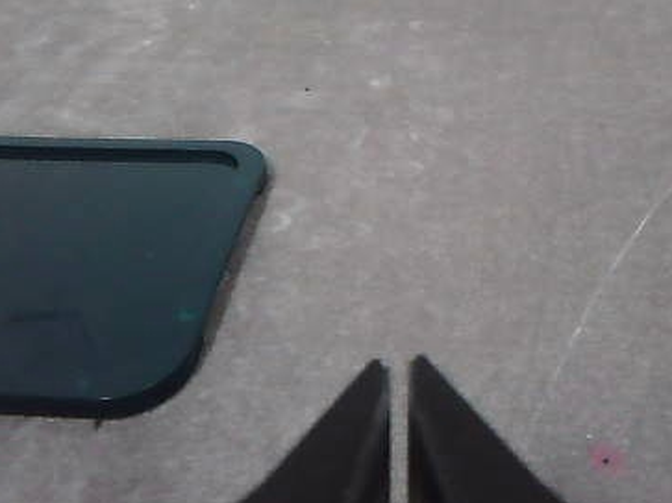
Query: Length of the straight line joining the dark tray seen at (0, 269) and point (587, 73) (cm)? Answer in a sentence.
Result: Taking depth into account, the dark tray seen at (0, 269) and point (587, 73) are 31.4cm apart.
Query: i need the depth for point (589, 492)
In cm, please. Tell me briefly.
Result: In this image, the depth of point (589, 492) is roughly 24.2cm.
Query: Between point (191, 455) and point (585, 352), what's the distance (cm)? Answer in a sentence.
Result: The actual distance between point (191, 455) and point (585, 352) is close to 13.4cm.
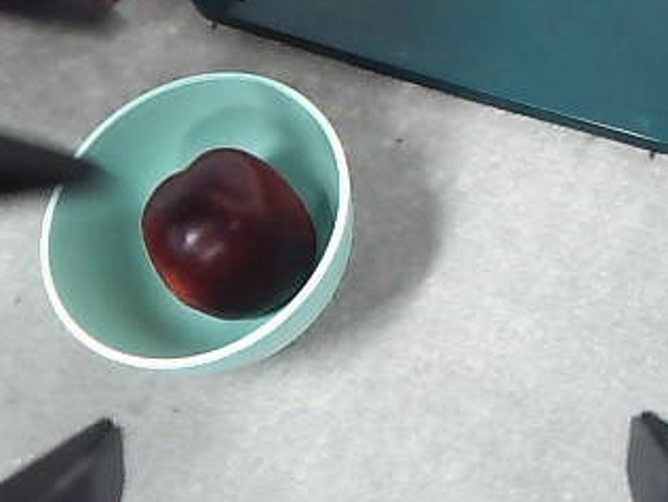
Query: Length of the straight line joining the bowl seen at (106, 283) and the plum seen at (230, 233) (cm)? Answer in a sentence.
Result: Taking depth into account, the bowl seen at (106, 283) and the plum seen at (230, 233) are 5.8cm apart.
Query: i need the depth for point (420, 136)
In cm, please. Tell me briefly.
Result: In this image, the depth of point (420, 136) is roughly 39.9cm.
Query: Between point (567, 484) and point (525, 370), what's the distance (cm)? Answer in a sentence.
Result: The actual distance between point (567, 484) and point (525, 370) is close to 4.3cm.
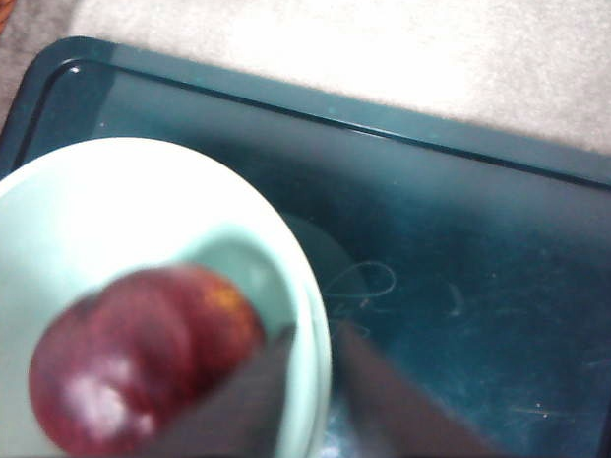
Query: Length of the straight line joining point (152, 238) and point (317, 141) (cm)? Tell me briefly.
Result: Taking depth into account, point (152, 238) and point (317, 141) are 7.0cm apart.
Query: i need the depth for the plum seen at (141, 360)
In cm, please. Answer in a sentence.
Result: In this image, the depth of the plum seen at (141, 360) is roughly 10.7cm.
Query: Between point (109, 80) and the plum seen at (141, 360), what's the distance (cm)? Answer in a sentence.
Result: The actual distance between point (109, 80) and the plum seen at (141, 360) is close to 13.6cm.
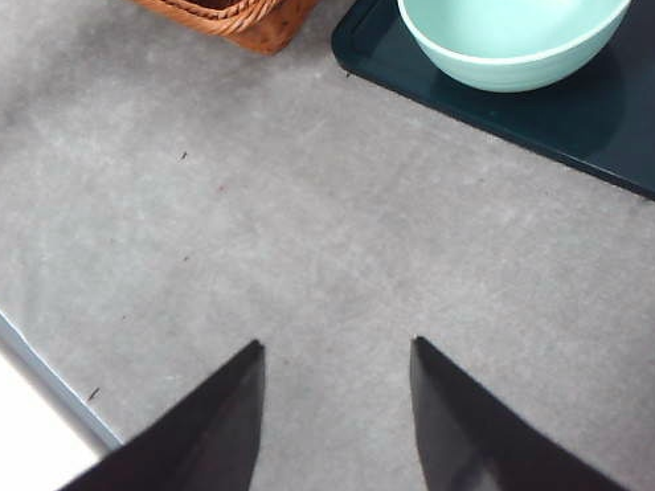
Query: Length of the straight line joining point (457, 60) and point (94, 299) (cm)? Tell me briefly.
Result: Taking depth into account, point (457, 60) and point (94, 299) are 25.7cm apart.
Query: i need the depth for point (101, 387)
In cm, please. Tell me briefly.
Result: In this image, the depth of point (101, 387) is roughly 34.8cm.
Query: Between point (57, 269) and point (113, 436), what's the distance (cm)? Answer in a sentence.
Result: The actual distance between point (57, 269) and point (113, 436) is close to 12.2cm.
